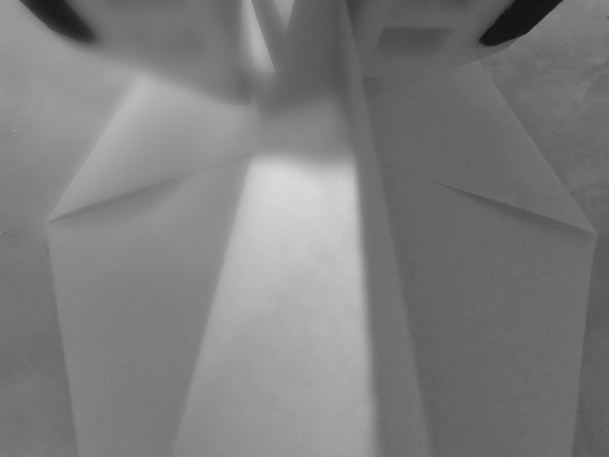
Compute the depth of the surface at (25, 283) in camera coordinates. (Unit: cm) 8.0
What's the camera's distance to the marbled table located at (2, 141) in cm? 9.2
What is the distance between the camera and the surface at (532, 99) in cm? 9.1
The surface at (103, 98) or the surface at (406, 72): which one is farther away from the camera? surface at (103, 98)
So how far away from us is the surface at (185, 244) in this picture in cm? 7.8
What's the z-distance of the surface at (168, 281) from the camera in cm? 7.6
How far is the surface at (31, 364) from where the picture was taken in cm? 7.4
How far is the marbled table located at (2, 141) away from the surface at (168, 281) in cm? 5.5
